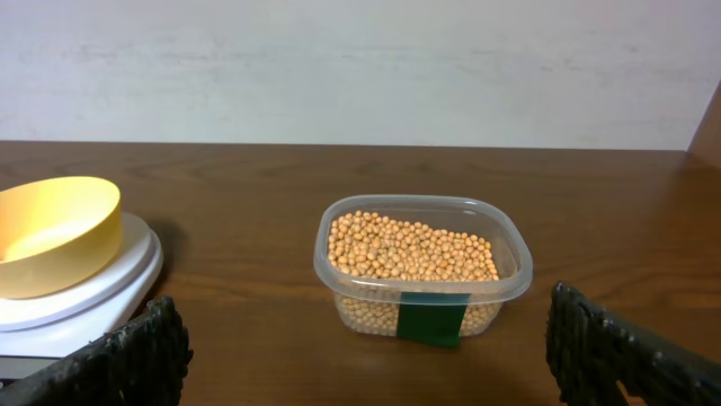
Along the camera's viewing axis, the spot at pixel x=428, y=49 is 21.4 inches out.
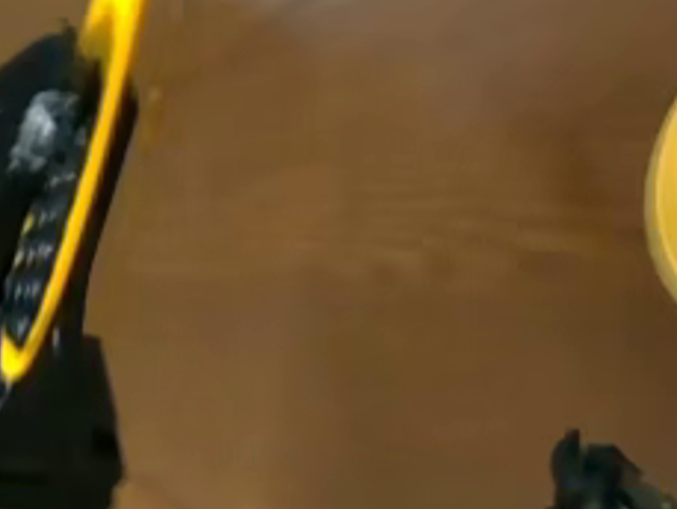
Along the camera's viewing axis, the spot at pixel x=69, y=196 is 5.9 inches out.
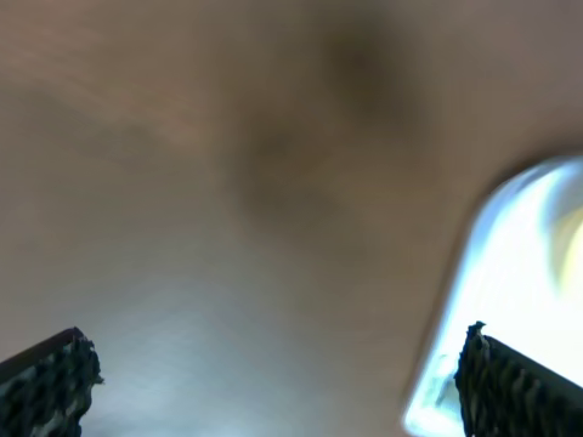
Along the camera's viewing axis, the spot at pixel x=175, y=419 is 10.6 inches out.
